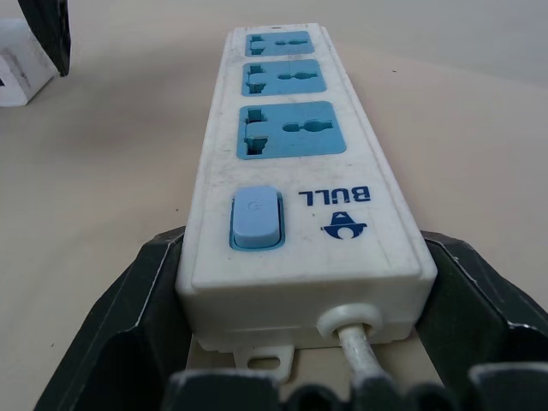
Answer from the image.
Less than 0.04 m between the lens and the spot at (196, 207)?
no

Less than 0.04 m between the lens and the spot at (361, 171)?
no

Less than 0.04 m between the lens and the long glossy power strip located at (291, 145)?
no

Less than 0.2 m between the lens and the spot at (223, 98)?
yes

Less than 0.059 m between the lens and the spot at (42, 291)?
no

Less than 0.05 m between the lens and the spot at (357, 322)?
no

